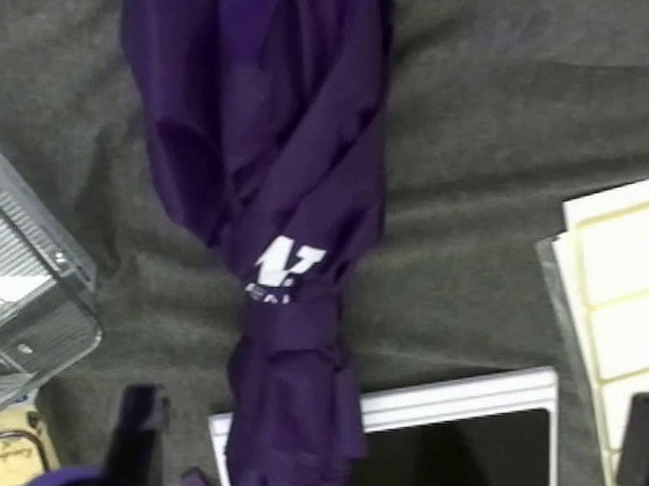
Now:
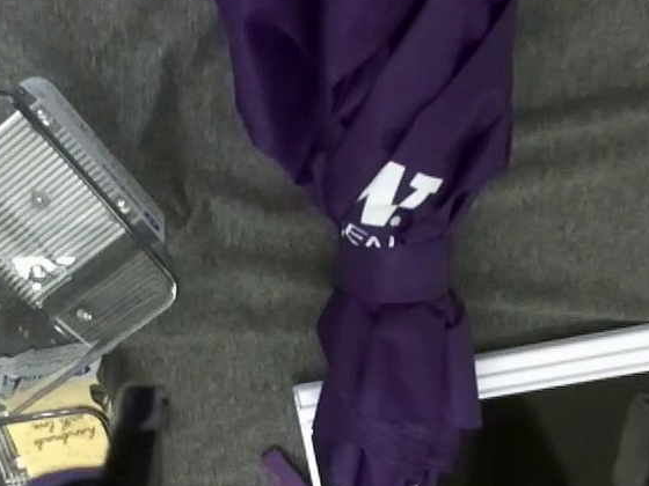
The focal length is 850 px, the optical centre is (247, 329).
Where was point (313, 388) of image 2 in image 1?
[225, 418]
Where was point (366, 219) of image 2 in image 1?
[263, 280]
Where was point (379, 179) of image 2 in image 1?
[272, 249]
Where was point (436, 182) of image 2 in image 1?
[319, 253]
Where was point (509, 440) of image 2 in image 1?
[392, 468]
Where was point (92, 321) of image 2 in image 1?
[31, 354]
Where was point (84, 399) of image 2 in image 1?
[21, 424]
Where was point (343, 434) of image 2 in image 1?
[248, 460]
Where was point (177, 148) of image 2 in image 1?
[109, 209]
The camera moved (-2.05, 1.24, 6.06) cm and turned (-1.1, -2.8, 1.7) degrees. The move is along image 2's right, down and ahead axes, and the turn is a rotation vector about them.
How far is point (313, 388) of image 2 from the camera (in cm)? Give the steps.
Match in image 1: (225, 418)
Lens distortion: small
Corrected for the turn = (225, 418) rotated by (1.1, 2.8, -1.7) degrees = (269, 402)
Shift in x = 269 - 313 = -44 px
Pixels from centre = 269 - 247 = 22 px
Depth = (focal length * move right - pixels from centre * move ahead) / shift = (850 * (-2.05) - 22 * 6.06) / (-44) = (-1742.5 - 133.32) / (-44) = -1875.82 / (-44) = 42.6 cm
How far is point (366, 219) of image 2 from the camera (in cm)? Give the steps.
Match in image 1: (263, 280)
Lens distortion: small
Corrected for the turn = (263, 280) rotated by (1.1, 2.8, -1.7) degrees = (303, 262)
Shift in x = 303 - 366 = -63 px
Pixels from centre = 303 - 247 = 56 px
Depth = (focal length * move right - pixels from centre * move ahead) / shift = (850 * (-2.05) - 56 * 6.06) / (-63) = (-1742.5 - 339.36) / (-63) = -2081.86 / (-63) = 33.0 cm
